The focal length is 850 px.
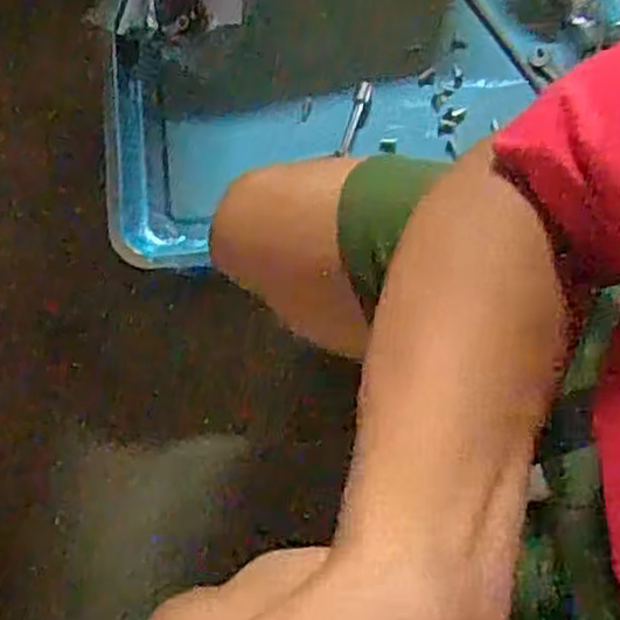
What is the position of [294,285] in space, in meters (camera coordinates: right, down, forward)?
(-0.012, -0.020, 0.662)

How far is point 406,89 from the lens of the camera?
811mm

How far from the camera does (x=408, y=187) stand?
635 millimetres

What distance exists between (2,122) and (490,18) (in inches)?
19.46

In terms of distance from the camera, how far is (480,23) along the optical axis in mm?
815

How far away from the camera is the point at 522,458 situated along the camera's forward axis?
0.290 meters

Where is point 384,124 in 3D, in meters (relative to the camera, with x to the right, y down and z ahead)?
(0.073, -0.180, 0.806)

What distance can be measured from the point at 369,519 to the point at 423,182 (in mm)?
425

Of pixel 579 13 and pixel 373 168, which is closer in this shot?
pixel 373 168

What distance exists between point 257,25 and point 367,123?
14.9 cm

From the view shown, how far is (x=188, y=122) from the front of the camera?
2.680 feet

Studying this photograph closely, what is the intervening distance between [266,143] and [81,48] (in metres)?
0.199

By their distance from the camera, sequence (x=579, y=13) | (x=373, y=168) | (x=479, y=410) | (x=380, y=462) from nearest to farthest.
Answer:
(x=380, y=462) → (x=479, y=410) → (x=373, y=168) → (x=579, y=13)

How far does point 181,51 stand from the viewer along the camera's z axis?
81.0 centimetres

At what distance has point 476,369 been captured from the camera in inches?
12.43

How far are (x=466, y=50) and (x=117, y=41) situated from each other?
0.339 meters

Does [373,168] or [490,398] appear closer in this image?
[490,398]

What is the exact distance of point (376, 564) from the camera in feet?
0.770

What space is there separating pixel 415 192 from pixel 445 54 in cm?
24.7

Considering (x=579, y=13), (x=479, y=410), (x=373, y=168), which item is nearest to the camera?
(x=479, y=410)

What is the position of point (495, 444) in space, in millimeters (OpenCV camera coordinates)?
(62, 44, 290)

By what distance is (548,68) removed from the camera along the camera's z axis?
31.86 inches

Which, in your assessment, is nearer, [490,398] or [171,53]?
[490,398]
